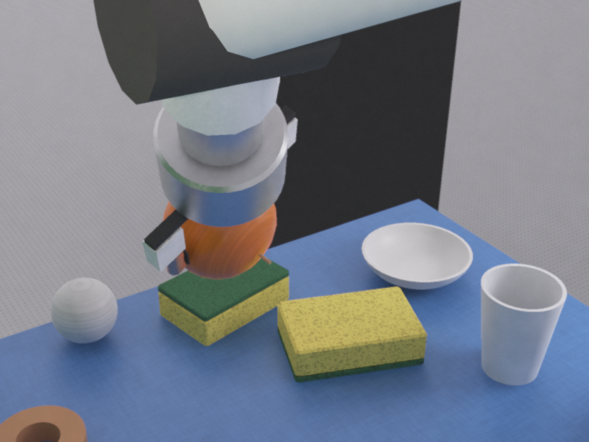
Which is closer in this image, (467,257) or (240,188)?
(240,188)

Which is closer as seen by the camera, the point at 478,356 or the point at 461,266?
the point at 478,356

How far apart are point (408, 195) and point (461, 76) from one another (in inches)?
65.02

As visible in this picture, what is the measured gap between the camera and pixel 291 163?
2165 mm

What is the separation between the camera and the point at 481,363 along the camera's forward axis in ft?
2.46

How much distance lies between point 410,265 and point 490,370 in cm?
17.1

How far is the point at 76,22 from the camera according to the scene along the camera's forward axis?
14.936ft

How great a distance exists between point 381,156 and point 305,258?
1.47 metres

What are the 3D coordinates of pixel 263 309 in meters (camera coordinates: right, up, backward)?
(-0.029, -0.081, -0.800)

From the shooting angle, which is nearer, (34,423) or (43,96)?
(34,423)

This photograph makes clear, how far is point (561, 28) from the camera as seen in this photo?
456.1cm

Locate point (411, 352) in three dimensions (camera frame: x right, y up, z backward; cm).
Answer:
(9.9, -11.1, -73.5)

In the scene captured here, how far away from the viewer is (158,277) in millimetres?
2533

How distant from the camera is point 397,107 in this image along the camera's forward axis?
2.28m

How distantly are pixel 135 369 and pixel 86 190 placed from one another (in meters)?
2.33

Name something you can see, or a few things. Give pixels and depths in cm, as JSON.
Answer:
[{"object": "ball", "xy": [84, 310], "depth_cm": 73.3}, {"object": "sponge", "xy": [350, 334], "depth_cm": 72.9}]

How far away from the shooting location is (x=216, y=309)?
0.76 meters

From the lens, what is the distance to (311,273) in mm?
865
